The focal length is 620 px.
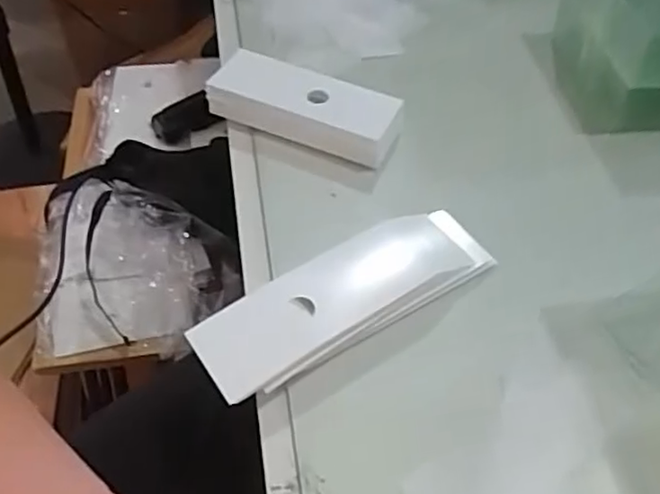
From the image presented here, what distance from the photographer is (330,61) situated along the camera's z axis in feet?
1.828

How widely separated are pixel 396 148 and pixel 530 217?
4.43 inches

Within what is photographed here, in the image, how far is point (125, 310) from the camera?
67.2 cm

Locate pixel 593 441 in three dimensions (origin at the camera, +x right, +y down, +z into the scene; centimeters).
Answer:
(14.5, 10.7, 34.4)

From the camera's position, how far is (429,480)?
1.077ft

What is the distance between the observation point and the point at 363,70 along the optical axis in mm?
555

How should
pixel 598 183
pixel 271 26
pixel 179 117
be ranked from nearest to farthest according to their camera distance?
1. pixel 598 183
2. pixel 271 26
3. pixel 179 117

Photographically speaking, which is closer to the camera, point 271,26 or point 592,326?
point 592,326

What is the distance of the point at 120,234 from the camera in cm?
66.9

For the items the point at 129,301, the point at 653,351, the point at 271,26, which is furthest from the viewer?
the point at 129,301

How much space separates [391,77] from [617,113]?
186 millimetres

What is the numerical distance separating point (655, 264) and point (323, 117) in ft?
0.826

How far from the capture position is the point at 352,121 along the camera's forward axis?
0.452 m

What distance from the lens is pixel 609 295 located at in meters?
0.408

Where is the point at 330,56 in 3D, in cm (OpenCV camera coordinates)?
(0.0, -17.0, 55.7)

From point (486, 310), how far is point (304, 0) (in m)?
0.365

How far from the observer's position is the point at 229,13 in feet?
2.054

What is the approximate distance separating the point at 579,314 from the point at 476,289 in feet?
0.218

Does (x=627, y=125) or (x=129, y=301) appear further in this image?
(x=129, y=301)

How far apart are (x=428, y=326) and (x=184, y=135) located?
1.662 feet

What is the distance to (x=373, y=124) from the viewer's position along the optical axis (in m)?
0.452

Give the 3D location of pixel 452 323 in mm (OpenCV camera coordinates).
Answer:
(76, 48, 388)

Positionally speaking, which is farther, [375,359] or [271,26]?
[271,26]
